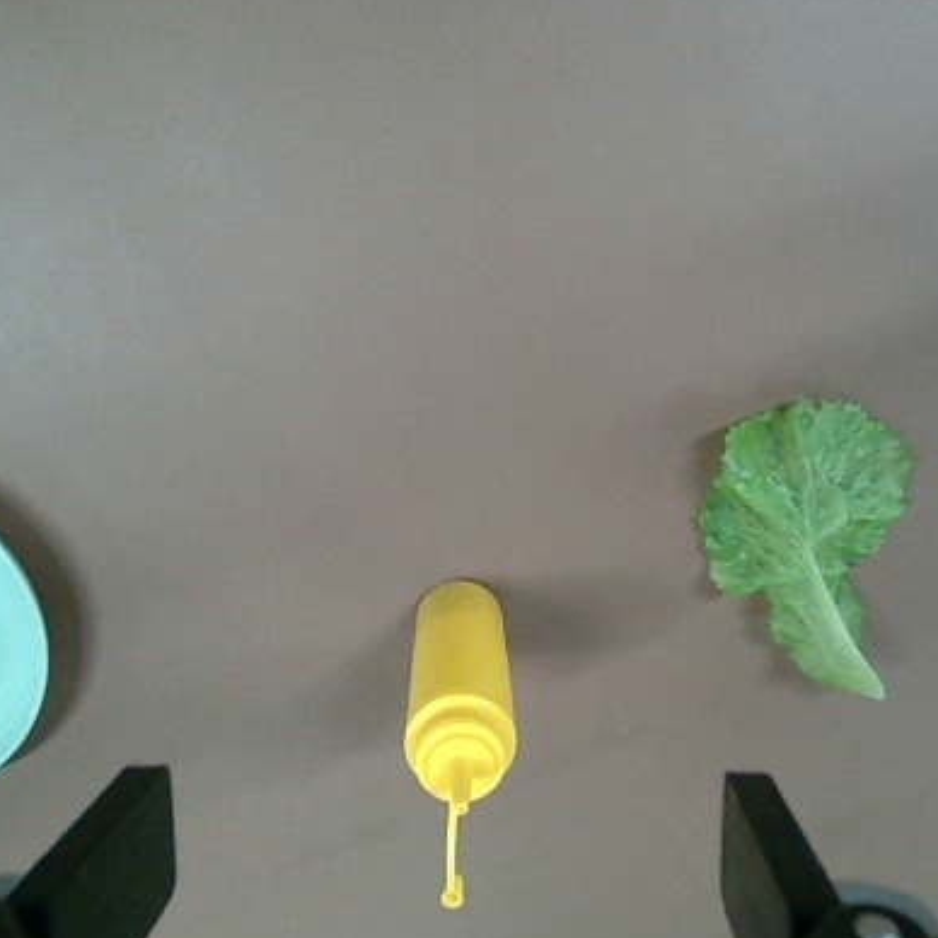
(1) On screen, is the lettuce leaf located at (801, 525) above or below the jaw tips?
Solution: above
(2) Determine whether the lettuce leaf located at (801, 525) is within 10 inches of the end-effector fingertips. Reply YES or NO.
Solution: NO
